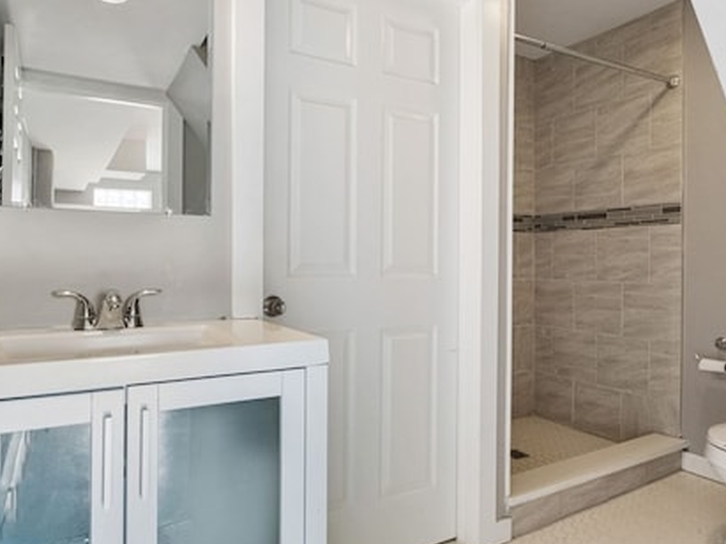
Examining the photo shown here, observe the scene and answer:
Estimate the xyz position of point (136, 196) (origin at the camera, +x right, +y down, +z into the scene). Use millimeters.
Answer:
(-612, -203, 1381)

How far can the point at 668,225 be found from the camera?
110 inches

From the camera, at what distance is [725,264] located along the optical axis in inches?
102

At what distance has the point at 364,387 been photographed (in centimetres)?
185

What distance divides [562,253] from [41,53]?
9.77 feet

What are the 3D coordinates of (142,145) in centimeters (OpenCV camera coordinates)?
(-61, -35, 140)

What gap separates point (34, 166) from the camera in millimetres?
1254

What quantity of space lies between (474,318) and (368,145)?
2.49 ft

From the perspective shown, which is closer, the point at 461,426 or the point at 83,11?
the point at 83,11

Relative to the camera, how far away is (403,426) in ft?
6.34

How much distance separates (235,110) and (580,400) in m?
2.77

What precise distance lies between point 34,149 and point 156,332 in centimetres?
55

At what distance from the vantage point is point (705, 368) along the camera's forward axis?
258cm

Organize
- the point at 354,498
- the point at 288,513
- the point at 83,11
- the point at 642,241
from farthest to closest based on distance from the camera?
the point at 642,241
the point at 354,498
the point at 83,11
the point at 288,513

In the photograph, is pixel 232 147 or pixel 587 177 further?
pixel 587 177

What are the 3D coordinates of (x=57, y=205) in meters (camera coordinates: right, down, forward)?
(-0.77, -0.17, 1.28)

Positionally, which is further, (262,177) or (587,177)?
(587,177)

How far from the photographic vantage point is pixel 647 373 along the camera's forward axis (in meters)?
2.93

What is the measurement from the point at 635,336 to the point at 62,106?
294cm

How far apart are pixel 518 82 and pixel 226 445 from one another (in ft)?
10.4

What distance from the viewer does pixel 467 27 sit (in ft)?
6.62

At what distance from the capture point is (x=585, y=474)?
235cm

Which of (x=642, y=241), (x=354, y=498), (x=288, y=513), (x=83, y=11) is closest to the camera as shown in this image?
(x=288, y=513)
